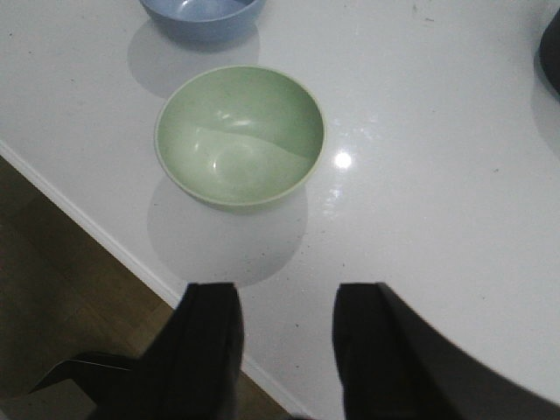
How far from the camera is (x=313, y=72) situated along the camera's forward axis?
443 mm

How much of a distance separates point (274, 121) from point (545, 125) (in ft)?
0.86

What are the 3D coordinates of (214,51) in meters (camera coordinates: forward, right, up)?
(0.455, -0.066, 0.156)

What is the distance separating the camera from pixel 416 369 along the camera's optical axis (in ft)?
0.26

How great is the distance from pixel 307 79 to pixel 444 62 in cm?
14.6

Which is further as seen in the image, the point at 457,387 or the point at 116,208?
the point at 116,208

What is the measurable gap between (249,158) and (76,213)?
0.15 m

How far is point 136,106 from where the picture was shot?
421 millimetres

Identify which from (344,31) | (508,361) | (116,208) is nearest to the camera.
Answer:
(508,361)

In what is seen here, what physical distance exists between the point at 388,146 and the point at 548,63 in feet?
0.63

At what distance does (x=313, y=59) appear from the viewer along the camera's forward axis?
0.45m

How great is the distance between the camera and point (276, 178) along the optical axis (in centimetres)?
37.4

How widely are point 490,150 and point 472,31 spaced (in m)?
0.15

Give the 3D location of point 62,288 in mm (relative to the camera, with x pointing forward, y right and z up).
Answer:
(1112, -549, -226)

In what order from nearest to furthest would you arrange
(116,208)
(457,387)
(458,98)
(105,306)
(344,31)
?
1. (457,387)
2. (116,208)
3. (458,98)
4. (344,31)
5. (105,306)

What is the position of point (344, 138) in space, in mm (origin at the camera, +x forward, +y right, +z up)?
(407, 63, 58)

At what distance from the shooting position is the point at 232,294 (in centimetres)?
10.4

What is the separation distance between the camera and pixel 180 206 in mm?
373

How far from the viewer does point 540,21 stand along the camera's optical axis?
1.579 feet

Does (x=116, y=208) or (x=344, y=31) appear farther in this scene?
(x=344, y=31)

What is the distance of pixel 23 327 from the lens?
1067 millimetres

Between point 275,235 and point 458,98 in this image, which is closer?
point 275,235

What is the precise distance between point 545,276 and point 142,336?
36.94 inches
